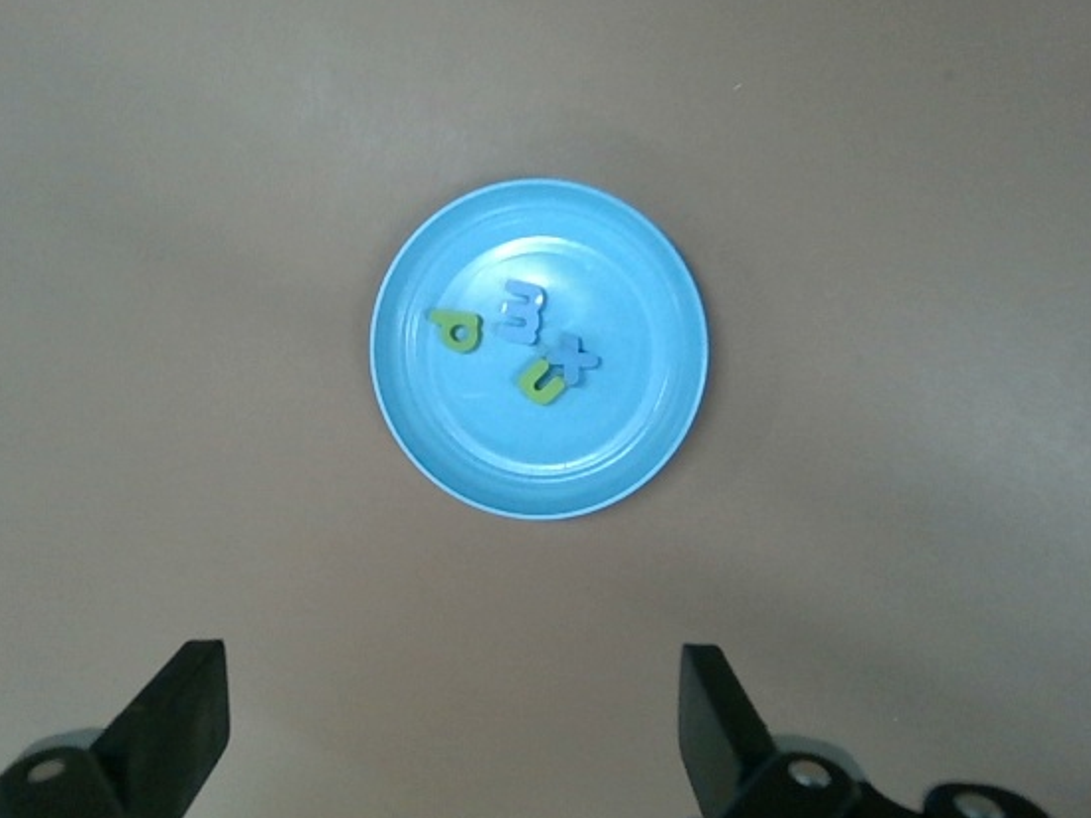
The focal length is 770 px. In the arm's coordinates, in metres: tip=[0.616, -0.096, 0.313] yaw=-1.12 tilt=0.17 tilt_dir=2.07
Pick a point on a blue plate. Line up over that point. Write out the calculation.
Blue plate: pixel (624, 448)
Where the gripper would land: (573, 449)
Error right in the image ≈ 0.031 m
Error up in the image ≈ 0.002 m
Image right, in the arm's axes = (cos(yaw), sin(yaw)) = (cos(-1.12), sin(-1.12)) = (0.436, -0.900)
Image up, in the arm's axes = (-sin(yaw), cos(yaw)) = (0.900, 0.436)
Move = error right × image right + error up × image up = 0.031 × (0.436, -0.900) + 0.002 × (0.900, 0.436) = (0.015, -0.027) m
New position = tip + move = (0.616, -0.096) + (0.015, -0.027) = (0.631, -0.123) m
Length of the move = √(0.015² + (-0.027)²) = 0.031 m
Lined up before moving (within 0.02 m)? 0.031 ≥ 0.02, so no
